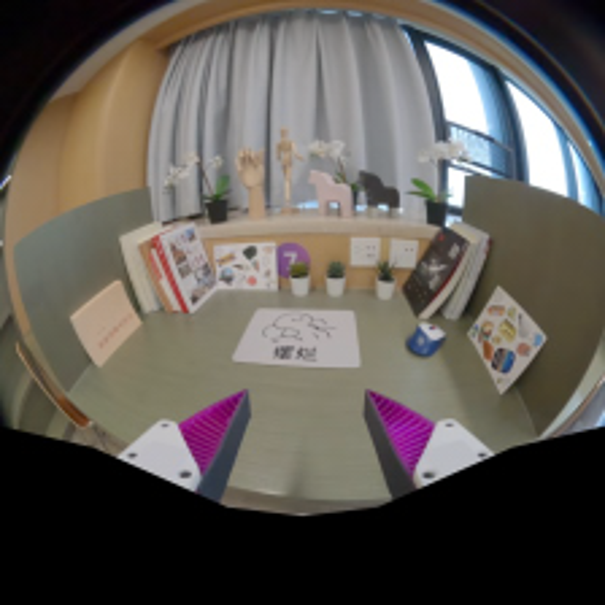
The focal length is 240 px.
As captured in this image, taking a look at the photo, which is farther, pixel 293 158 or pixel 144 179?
pixel 144 179

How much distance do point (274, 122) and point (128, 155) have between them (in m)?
0.76

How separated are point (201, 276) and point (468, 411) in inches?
30.66

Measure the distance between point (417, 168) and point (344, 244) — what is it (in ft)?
1.99

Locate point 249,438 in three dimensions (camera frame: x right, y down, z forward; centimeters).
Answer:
(-8.1, 21.0, 31.2)

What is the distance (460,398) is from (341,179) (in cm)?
82.8

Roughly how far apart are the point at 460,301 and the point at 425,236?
0.749ft

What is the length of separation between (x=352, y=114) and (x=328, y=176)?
425mm

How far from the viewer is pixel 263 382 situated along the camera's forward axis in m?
0.42

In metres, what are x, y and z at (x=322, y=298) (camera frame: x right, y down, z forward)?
(0.058, -0.010, 0.692)

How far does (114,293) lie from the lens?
20.10 inches

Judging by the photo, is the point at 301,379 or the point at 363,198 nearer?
the point at 301,379

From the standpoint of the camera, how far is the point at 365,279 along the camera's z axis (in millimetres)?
725

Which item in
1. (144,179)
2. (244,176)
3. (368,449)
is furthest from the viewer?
(144,179)

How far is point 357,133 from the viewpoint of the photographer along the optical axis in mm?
785

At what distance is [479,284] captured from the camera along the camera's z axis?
20.04 inches

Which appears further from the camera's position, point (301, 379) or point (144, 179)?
point (144, 179)

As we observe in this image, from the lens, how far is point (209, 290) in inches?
28.63

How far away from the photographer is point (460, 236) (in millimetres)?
489

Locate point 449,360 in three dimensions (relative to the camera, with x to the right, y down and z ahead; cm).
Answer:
(31.7, 12.7, 42.8)

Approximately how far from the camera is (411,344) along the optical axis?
46.3cm

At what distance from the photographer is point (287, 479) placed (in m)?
0.25

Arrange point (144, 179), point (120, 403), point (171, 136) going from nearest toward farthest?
point (120, 403) → point (171, 136) → point (144, 179)
